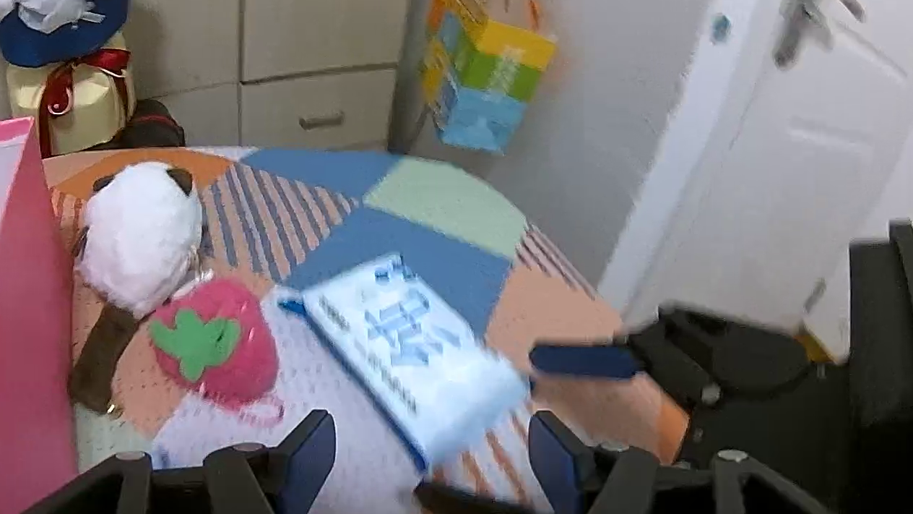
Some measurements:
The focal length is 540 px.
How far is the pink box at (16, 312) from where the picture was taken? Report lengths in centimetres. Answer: That's 16.0cm.
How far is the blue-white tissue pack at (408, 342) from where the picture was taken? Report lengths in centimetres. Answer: That's 27.6cm.
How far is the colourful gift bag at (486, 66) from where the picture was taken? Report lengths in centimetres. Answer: That's 65.9cm.
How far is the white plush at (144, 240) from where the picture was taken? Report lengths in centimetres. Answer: That's 25.0cm.
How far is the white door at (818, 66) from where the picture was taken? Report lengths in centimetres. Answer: That's 59.5cm.
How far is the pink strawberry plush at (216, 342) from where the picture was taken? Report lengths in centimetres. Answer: That's 23.2cm.
